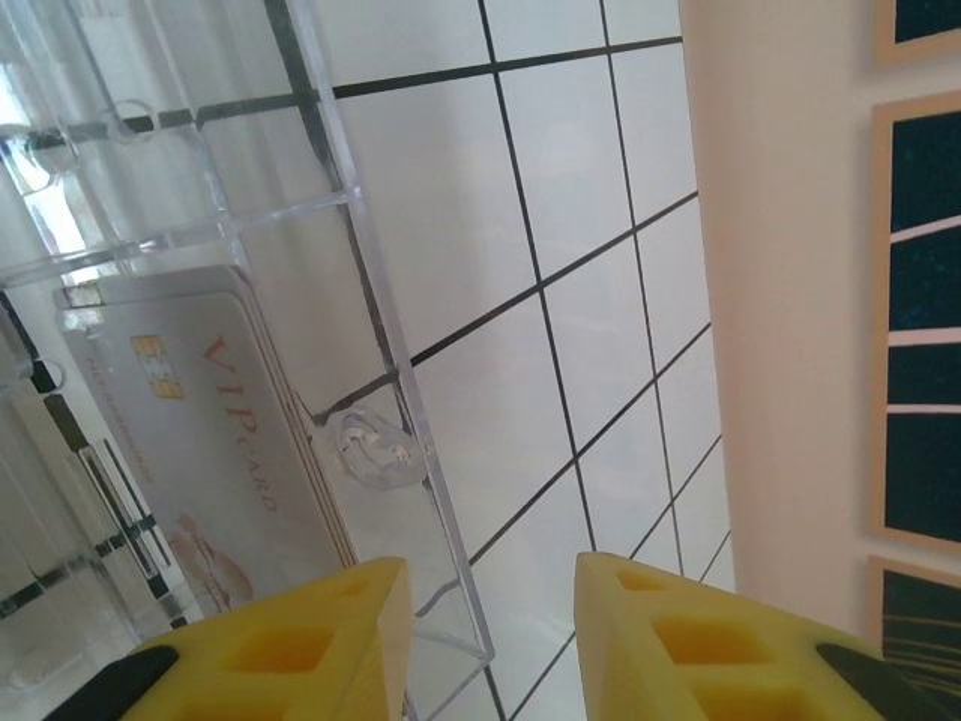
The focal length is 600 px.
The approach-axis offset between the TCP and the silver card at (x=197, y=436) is 13 millimeters.
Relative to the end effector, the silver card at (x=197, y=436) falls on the left.
